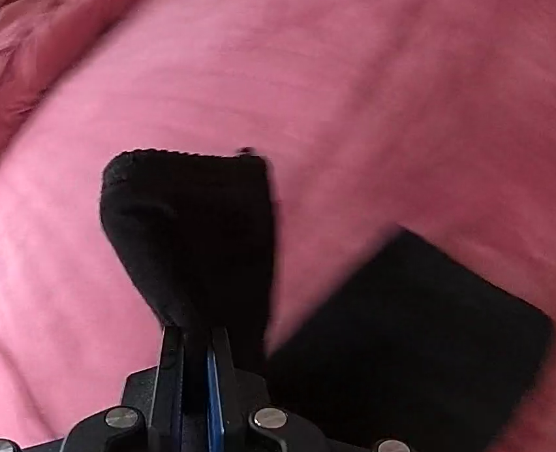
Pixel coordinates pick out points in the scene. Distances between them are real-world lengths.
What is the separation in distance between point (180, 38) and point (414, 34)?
1.404ft

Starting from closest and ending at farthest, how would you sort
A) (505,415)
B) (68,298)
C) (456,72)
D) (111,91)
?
(505,415)
(456,72)
(68,298)
(111,91)

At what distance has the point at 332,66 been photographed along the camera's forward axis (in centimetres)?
39.0

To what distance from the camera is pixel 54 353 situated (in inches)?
13.98

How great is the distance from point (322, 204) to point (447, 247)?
0.103 meters

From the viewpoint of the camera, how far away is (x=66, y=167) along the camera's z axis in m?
0.580

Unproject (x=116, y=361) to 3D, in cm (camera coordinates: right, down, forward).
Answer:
(-13.6, 11.8, 31.3)

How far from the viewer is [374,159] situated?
30.7 cm

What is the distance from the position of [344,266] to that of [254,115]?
0.206 metres

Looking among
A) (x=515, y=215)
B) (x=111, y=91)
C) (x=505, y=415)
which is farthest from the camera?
(x=111, y=91)

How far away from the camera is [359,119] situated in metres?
0.335

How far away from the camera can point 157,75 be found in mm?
588

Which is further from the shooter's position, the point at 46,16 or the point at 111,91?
the point at 46,16

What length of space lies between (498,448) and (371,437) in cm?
7.5

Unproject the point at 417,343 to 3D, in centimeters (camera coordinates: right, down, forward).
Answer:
(8.4, 6.6, 21.8)

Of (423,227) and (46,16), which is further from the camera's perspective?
(46,16)

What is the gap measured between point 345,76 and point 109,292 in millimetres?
315

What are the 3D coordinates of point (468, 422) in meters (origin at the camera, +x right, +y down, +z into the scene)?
(0.107, 0.101, 0.180)

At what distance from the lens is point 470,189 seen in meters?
0.255

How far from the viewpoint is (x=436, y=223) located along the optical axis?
256mm

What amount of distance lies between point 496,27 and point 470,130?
0.142 meters

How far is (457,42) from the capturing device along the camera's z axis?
329 mm

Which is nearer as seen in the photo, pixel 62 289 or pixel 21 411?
pixel 21 411
